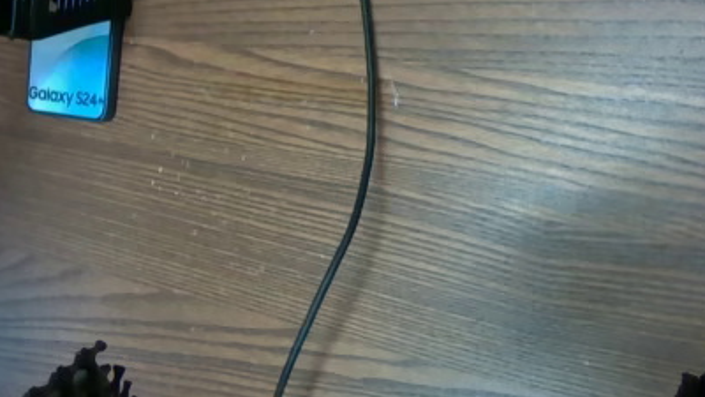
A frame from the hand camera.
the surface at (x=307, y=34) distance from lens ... 34 cm.
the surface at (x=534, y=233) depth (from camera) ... 29 cm.
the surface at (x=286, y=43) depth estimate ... 35 cm.
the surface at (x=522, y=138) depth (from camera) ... 29 cm.
